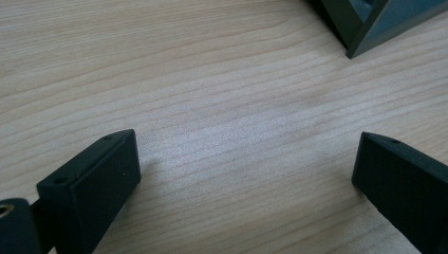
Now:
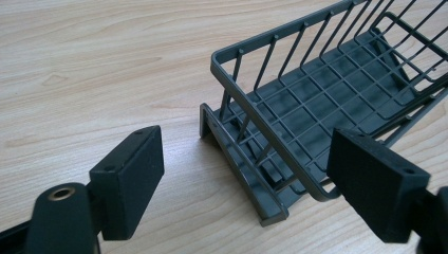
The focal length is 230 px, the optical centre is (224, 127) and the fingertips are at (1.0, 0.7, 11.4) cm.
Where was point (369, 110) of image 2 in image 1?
out of view
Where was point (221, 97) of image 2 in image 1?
out of view
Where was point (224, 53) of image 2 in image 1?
out of view
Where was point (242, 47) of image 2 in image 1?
out of view
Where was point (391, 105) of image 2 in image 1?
out of view
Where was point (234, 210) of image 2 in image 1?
[308, 39]
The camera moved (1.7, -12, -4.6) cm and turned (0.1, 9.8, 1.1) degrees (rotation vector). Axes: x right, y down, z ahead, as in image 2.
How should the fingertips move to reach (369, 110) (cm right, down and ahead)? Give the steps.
In image 1: out of view, so can't triangulate
Depth by eye: about 22.4 cm
Right of the camera: about 14.3 cm
Down from the camera: about -1.6 cm
From the fingertips = (right, down, depth) - fingertips = (14.3, -1.6, 22.4) - (1.0, 0.7, 11.4) = (13.3, -2.3, 11.0) cm
Would the fingertips close on that exact spot? no
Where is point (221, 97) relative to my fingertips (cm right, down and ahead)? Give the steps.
In image 1: out of view, so can't triangulate
Depth by eye: about 23.5 cm
Right of the camera = (x - centre x) * depth / focal length = (221 - 224) * 23.5 / 230 = -0.3 cm
Down from the camera = (y - centre y) * depth / focal length = (97 - 127) * 23.5 / 230 = -3.1 cm
From the fingertips = (right, down, depth) - fingertips = (-0.3, -3.1, 23.5) - (1.0, 0.7, 11.4) = (-1.3, -3.8, 12.1) cm
Would the fingertips close on that exact spot? no
